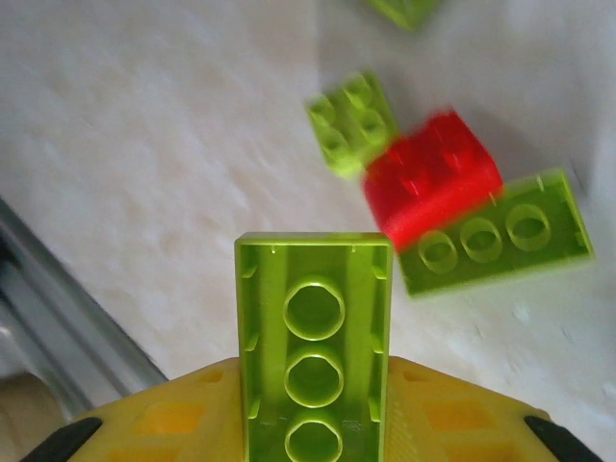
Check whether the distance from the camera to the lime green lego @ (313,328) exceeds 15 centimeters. no
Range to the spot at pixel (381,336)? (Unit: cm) 7.6 centimeters or so.
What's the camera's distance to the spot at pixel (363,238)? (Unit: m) 0.077 meters from the camera.
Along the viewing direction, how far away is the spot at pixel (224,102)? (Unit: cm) Somewhere near 19.9 centimeters.
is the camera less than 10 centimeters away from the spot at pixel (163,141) no
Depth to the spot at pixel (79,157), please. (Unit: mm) About 243 millimeters from the camera.
